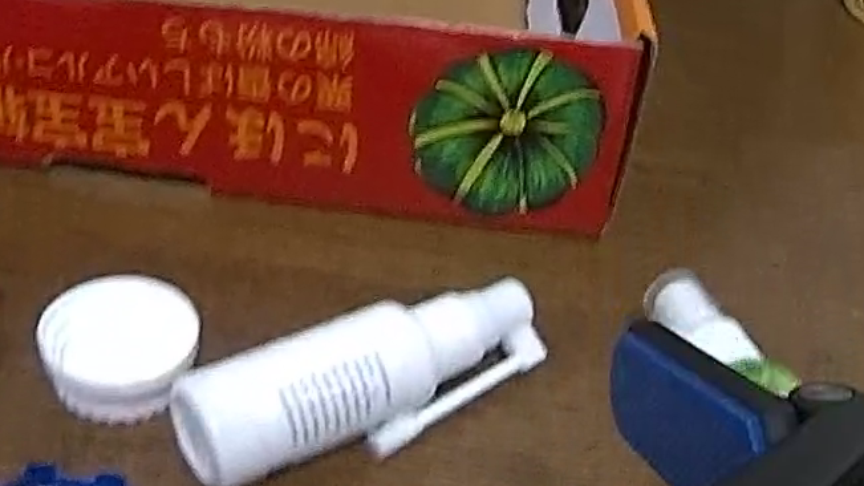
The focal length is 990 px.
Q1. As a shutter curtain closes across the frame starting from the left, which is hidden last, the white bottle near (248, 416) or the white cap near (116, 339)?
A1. the white bottle

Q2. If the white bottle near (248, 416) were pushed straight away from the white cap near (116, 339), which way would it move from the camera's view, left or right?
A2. right

